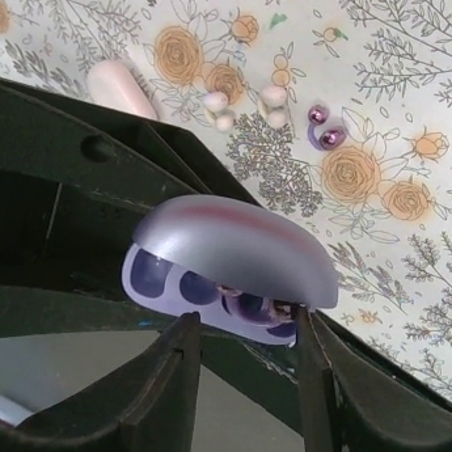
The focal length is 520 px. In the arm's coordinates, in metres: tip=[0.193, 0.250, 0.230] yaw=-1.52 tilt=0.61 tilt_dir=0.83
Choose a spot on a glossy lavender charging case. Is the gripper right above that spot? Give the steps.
Glossy lavender charging case: pixel (224, 260)
Spot straight below the gripper: (275, 292)
Error right in the picture ≈ -0.004 m
Error up in the picture ≈ 0.021 m
Picture right, in the arm's axes = (cos(yaw), sin(yaw)) = (cos(-1.52), sin(-1.52)) = (0.051, -0.999)
Picture up, in the arm's axes = (-sin(yaw), cos(yaw)) = (0.999, 0.051)
Move = error right × picture right + error up × picture up = -0.004 × (0.051, -0.999) + 0.021 × (0.999, 0.051) = (0.021, 0.005) m
Target = tip + move = (0.193, 0.250) + (0.021, 0.005) = (0.214, 0.255) m
Length of the move = √(0.021² + 0.005²) = 0.022 m
Lined up (within 0.02 m)? 0.022 ≥ 0.02, so no
